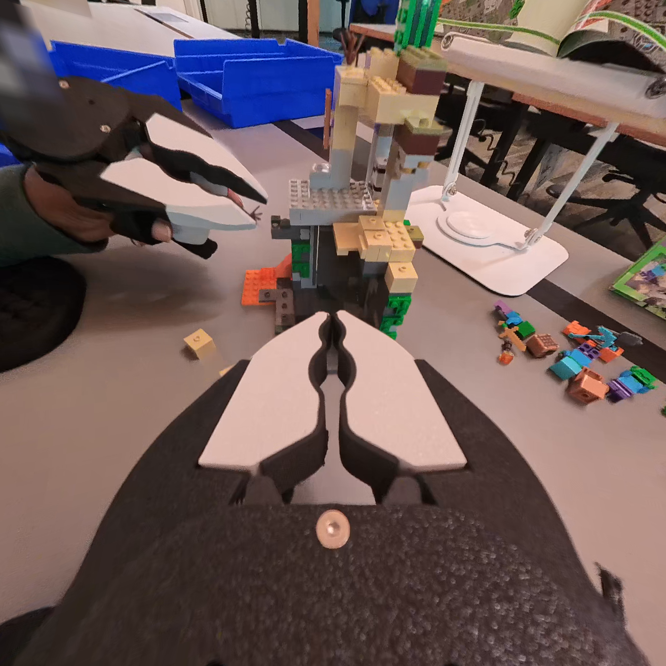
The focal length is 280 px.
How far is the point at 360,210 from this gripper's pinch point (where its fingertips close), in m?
0.105

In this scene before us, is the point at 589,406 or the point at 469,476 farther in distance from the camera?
the point at 589,406

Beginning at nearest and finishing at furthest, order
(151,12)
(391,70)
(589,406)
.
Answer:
(391,70) < (589,406) < (151,12)

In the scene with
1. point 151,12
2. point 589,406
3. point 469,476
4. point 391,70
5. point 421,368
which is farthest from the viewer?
point 151,12

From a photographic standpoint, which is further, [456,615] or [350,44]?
[350,44]

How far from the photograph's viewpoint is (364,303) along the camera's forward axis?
0.837 ft

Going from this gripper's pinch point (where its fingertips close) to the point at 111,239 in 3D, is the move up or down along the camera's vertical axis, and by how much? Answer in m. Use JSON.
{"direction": "up", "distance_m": 0.096}

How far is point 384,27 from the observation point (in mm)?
1763

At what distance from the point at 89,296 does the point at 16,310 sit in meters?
0.049

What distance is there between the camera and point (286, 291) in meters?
0.276

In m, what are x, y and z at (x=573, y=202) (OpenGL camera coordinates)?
(1.627, 0.886, -1.890)

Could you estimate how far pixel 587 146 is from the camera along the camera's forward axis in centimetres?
119.3

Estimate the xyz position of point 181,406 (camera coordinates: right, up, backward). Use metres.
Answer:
(-0.110, -0.053, -0.203)

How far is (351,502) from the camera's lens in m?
0.173

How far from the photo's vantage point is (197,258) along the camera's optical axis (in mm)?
306

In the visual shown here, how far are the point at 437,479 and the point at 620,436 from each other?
0.253 meters

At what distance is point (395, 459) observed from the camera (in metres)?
0.065

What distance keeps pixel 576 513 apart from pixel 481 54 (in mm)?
384

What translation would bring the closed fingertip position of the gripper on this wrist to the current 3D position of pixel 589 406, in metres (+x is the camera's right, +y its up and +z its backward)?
(0.209, -0.068, -0.084)

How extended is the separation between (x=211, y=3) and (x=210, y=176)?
697.0 centimetres

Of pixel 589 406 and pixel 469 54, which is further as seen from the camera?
pixel 469 54

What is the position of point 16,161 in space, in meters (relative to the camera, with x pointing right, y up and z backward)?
(-0.386, 0.209, -0.341)

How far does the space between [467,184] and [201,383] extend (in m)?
0.519

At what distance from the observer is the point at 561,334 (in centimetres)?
27.7

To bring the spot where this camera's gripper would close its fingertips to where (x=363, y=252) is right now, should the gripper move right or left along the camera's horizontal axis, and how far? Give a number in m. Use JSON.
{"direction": "right", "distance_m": 0.019}

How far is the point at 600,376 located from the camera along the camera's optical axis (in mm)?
231

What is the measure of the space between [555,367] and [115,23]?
1578mm
